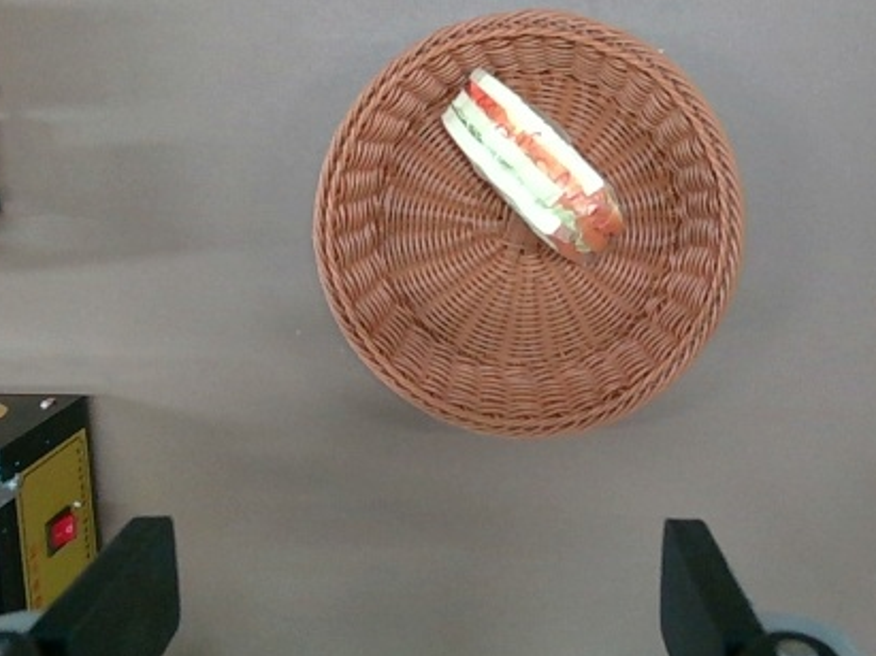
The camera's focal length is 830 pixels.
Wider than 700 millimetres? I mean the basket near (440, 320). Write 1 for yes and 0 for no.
0

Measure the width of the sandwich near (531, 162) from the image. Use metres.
Approx. 0.050 metres.

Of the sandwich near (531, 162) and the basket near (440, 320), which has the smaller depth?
The sandwich.

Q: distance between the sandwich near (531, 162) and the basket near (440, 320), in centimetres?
Approx. 16.4 centimetres.

